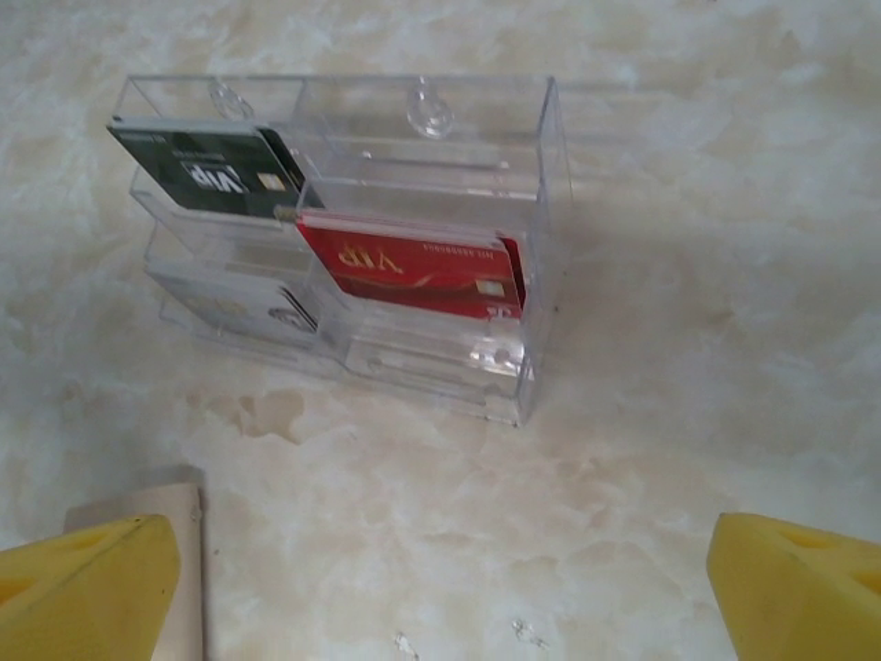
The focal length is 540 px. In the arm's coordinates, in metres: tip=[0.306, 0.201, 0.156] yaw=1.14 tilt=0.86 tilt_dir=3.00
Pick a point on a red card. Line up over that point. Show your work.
Red card: at (390, 262)
Going straight down, the gripper lands at: (553, 541)
Gap right in the picture: about -0.048 m
Gap up in the picture: about 0.105 m
Picture right, in the arm's axes = (cos(yaw), sin(yaw)) = (cos(1.14), sin(1.14)) = (0.418, 0.909)
Picture up, in the arm's axes = (-sin(yaw), cos(yaw)) = (-0.909, 0.418)
Move = gap right * picture right + gap up * picture up = -0.048 * (0.418, 0.909) + 0.105 * (-0.909, 0.418) = (-0.116, 0.000) m
Target = tip + move = (0.306, 0.201) + (-0.116, 0.000) = (0.190, 0.201) m
Distance to move = sqrt((-0.116)^2 + 0.000^2) = 0.116 m
Lined up before moving (within 0.02 m)? 0.116 >= 0.02, so no
